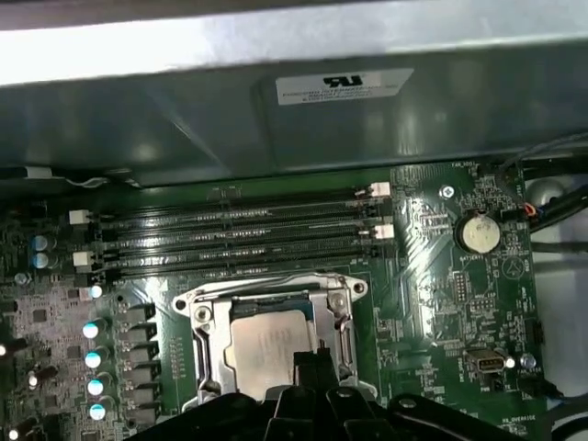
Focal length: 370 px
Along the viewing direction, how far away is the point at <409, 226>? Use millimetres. The depth is 194 mm.
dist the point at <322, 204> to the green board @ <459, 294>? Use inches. Roughly 3.5 in.
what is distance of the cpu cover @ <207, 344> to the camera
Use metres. Roughly 0.186 m from the viewpoint.
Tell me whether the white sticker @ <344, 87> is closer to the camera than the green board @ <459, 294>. Yes
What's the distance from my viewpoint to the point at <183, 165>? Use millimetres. The point at <183, 165> sits about 157 mm away.
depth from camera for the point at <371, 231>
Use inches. 7.2 in from the camera.
